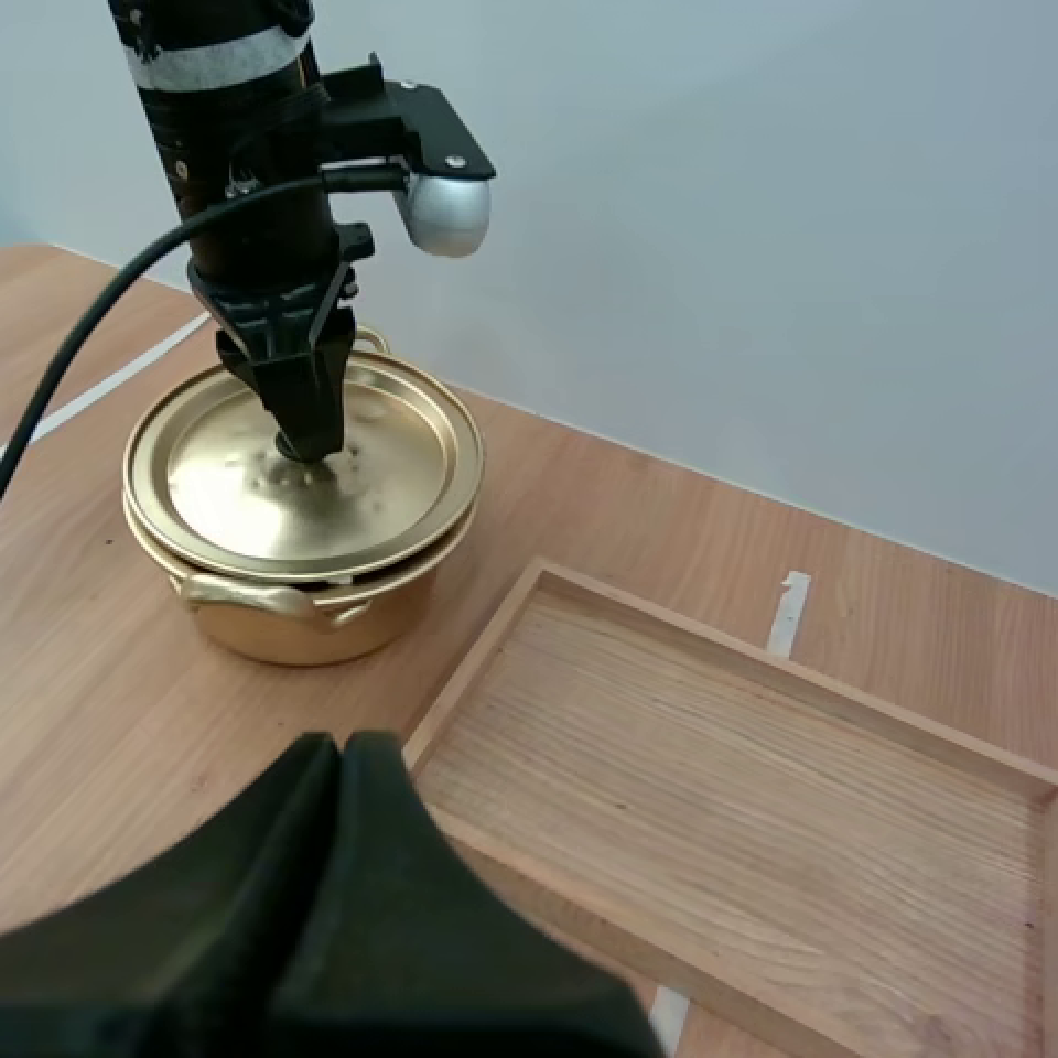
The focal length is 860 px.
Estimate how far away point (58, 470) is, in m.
0.51
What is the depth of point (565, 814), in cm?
35.5
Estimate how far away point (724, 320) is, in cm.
47.5
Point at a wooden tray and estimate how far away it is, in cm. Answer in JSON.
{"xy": [792, 849], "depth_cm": 35.0}
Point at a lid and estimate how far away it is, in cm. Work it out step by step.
Position in the image: (212, 490)
Edge pixels: (127, 491), (481, 448)
Size in the image = √((481 − 127)² + (491 − 448)²) = 357 px
Physical size ≈ 16.8 cm
Depth = focal length × physical size / size in the image = 860 × 16.8 / 357 = 40.5 cm
